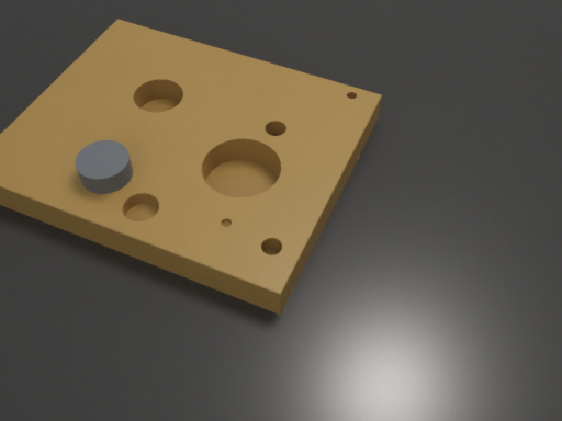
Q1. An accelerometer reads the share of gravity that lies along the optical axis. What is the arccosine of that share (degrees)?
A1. 39

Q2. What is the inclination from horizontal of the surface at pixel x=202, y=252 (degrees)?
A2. 0

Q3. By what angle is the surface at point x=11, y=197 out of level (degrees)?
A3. 90

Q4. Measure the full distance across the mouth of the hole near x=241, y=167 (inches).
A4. 2

